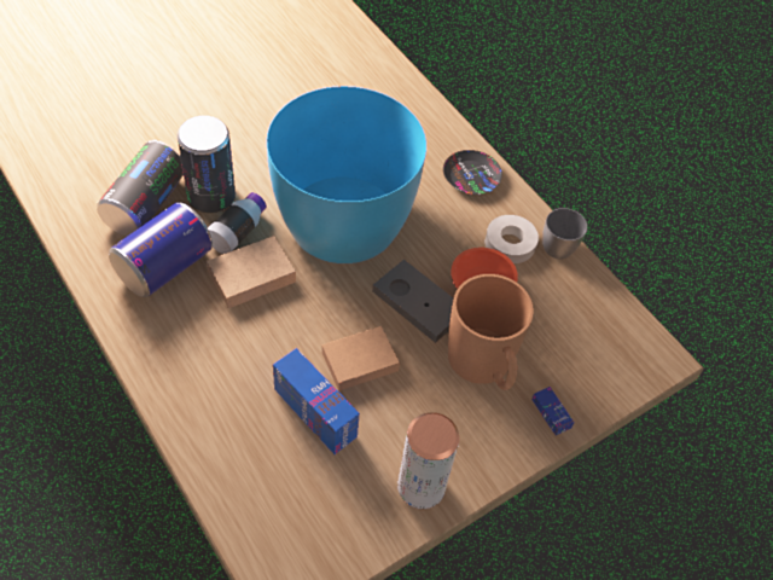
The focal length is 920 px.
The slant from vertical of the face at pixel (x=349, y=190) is 90 degrees.
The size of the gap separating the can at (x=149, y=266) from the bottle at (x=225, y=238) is 0.6cm.
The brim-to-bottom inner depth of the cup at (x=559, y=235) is 4.6cm.
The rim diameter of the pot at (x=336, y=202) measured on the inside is 19.4cm.
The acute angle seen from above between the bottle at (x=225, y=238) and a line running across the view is 58 degrees.
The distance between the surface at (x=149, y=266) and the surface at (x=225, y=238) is 10.9cm.
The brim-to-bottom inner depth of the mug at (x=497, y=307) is 10.3cm.
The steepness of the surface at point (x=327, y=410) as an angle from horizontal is 1 degree.
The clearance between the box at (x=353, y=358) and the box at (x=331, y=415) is 2.2cm.
